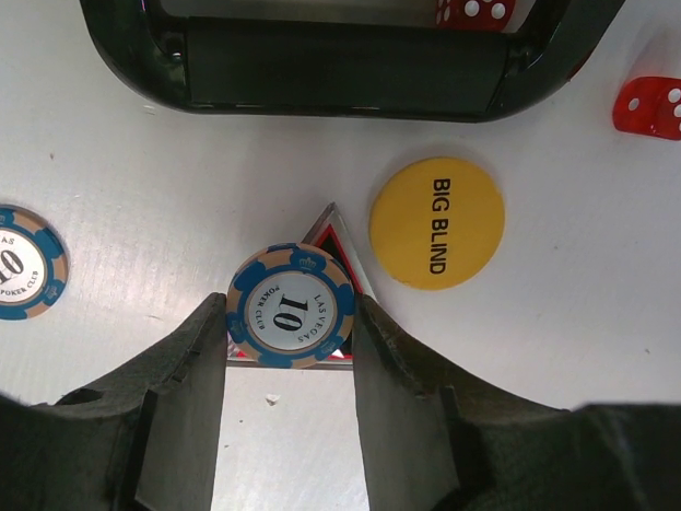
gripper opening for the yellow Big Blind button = 2 inches.
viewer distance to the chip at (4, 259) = 6 inches.
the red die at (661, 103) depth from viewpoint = 6 inches.
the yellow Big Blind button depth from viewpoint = 6 inches.
